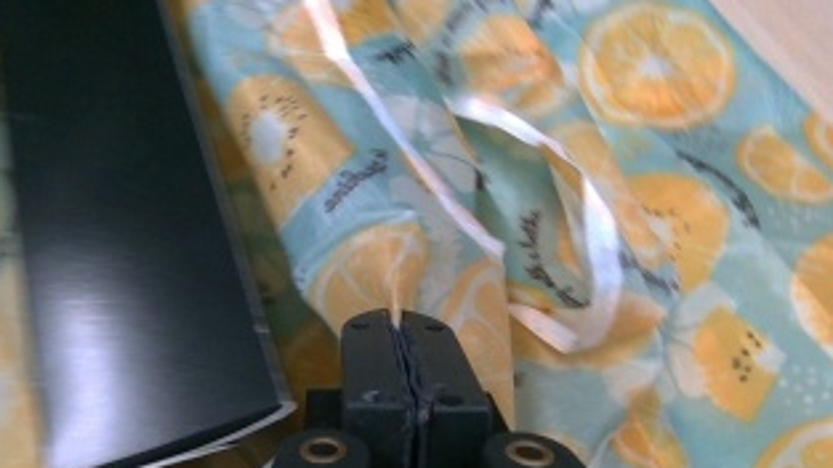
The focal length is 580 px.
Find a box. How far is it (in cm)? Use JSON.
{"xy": [131, 261], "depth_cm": 13.3}
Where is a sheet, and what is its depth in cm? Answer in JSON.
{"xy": [703, 341], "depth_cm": 16.7}
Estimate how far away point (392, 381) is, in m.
0.082
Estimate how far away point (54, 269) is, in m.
0.133
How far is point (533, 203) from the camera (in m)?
0.180
